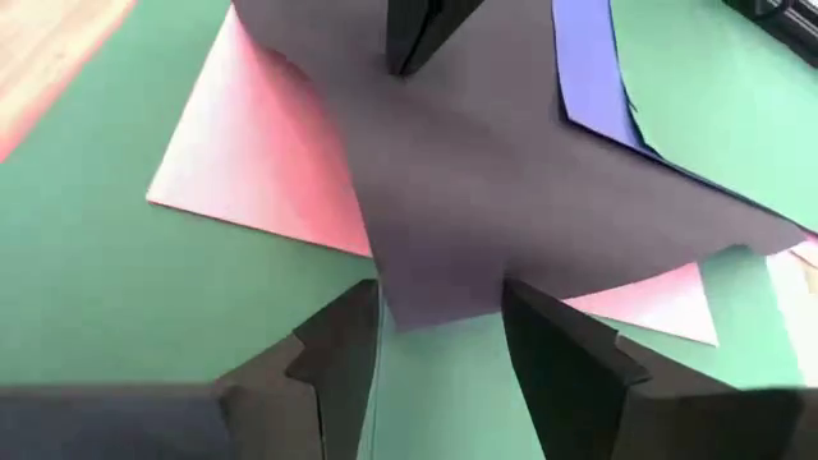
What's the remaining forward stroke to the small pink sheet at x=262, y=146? 34 mm.
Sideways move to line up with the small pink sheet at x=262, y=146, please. 57 mm left, more or less.
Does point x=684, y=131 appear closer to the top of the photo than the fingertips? Yes.
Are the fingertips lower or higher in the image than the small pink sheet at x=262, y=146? In the image, the fingertips appear lower than the small pink sheet at x=262, y=146.
